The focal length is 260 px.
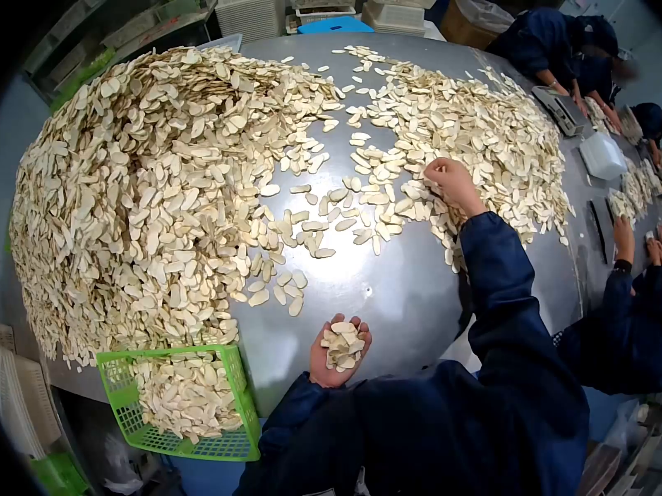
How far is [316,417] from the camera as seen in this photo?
0.346m

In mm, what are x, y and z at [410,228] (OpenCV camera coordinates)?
(155, -39, 486)

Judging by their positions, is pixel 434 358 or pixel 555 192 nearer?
pixel 434 358

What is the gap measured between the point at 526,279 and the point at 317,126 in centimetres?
53.4

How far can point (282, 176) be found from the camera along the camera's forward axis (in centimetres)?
51.2

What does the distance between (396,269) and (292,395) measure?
0.299 m

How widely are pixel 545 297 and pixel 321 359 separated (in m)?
0.565

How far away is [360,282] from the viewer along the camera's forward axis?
0.463 m

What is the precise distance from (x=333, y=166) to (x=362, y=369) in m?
0.409

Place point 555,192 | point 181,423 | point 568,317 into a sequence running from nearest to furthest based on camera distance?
point 181,423, point 568,317, point 555,192

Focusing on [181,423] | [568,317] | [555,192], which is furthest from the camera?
[555,192]

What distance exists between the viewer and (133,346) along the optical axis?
408 mm

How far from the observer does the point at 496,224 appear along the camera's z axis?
1.150 ft

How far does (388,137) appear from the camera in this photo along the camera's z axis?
0.541 meters

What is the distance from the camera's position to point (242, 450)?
12.85 inches

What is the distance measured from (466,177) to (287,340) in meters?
0.441

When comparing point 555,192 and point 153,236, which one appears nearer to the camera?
point 153,236

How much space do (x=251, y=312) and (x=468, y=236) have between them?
16.32 inches

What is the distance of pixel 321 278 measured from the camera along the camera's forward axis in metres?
0.466

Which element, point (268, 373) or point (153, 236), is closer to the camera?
point (153, 236)

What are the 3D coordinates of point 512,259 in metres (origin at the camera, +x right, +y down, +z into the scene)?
(0.290, 0.015, 0.333)

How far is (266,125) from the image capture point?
1.597 feet

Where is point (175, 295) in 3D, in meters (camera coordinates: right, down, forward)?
(-0.270, 0.076, 0.376)
